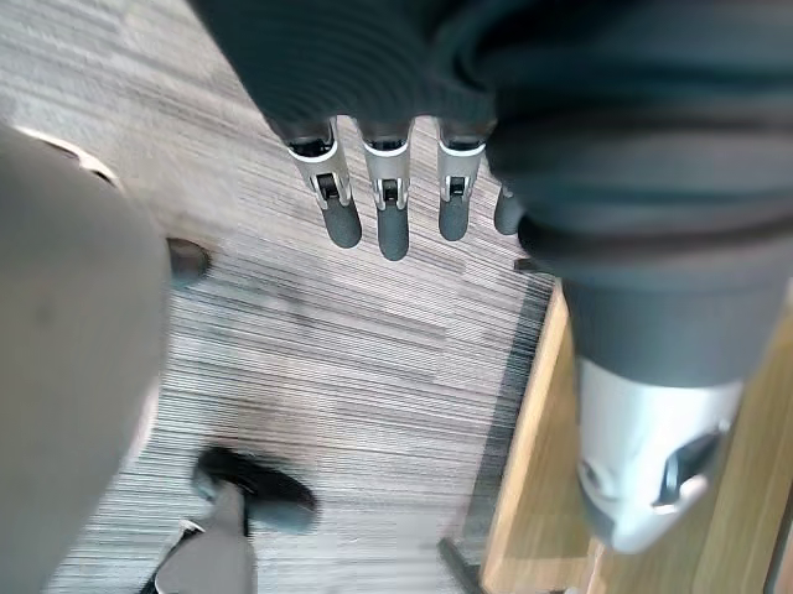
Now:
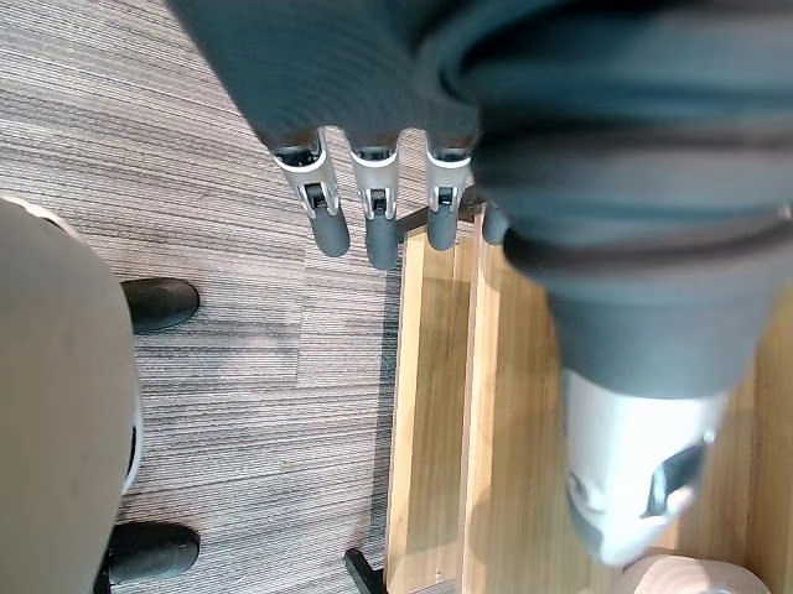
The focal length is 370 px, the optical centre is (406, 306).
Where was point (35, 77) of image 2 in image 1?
hidden
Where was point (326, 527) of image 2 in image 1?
[431, 513]
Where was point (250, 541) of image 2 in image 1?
[374, 508]
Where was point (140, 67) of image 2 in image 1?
hidden
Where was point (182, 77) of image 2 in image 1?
hidden
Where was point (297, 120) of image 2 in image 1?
on the gripper
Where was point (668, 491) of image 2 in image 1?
on the gripper
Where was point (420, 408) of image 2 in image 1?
[544, 427]
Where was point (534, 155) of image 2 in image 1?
on the gripper
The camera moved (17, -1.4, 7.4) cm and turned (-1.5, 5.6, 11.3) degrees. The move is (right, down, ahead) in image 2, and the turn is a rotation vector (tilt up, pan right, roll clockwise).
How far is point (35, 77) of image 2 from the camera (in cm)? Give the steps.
In image 1: hidden, so can't triangulate
Estimated depth ≈ 40.5 cm
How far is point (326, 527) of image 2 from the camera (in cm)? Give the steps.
In image 1: (431, 513)
Lens distortion: small
Without the rotation = (431, 513) rotated by (1.5, -5.6, -11.3) degrees = (433, 494)
Disparity in x = 433 - 326 = 107 px
Pixels from centre = 433 - 406 = 27 px
Depth = (focal length × move right - pixels from centre × move ahead) / disparity = (370 × 17 - 27 × 7.4) / 107 = (6290 - 199.8) / 107 = 6090.2 / 107 = 56.9 cm
